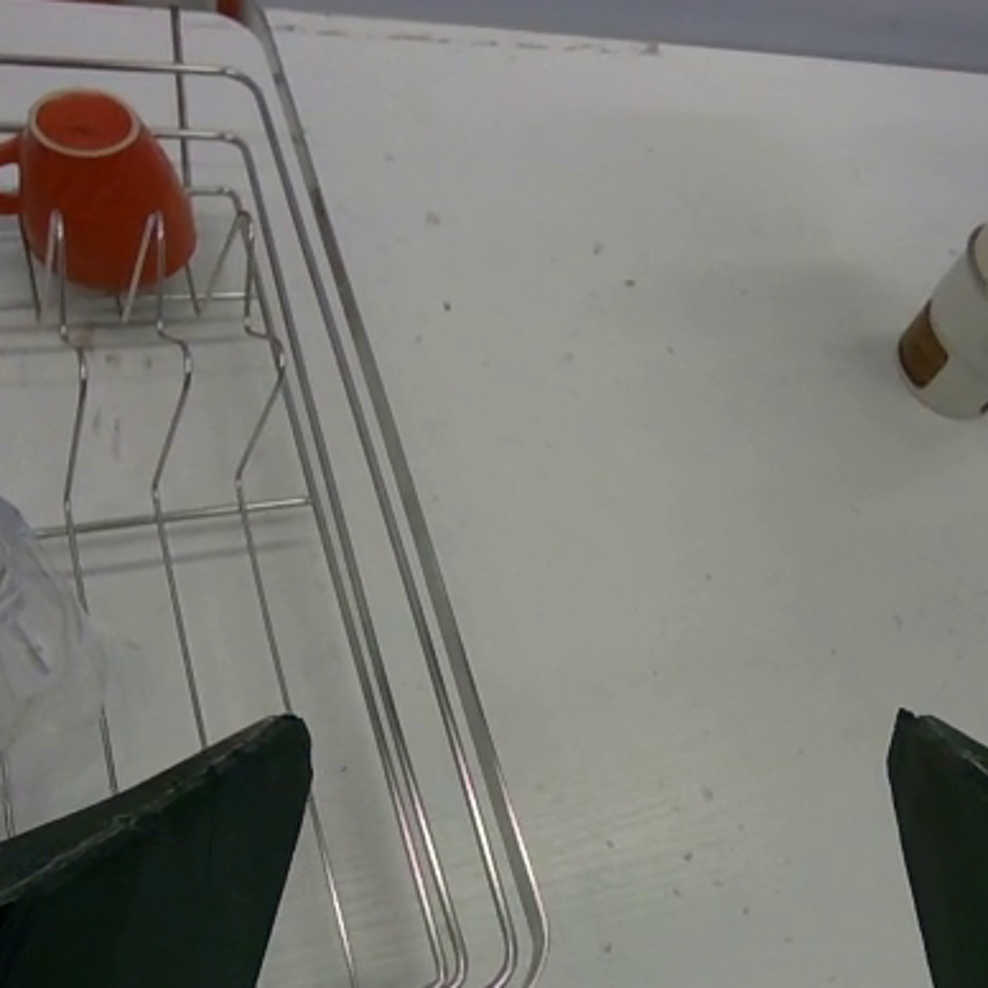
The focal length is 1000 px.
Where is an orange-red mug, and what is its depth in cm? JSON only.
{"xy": [87, 159], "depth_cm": 36.2}
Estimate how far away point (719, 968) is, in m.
0.386
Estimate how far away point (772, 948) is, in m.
0.396
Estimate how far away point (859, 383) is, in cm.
56.1
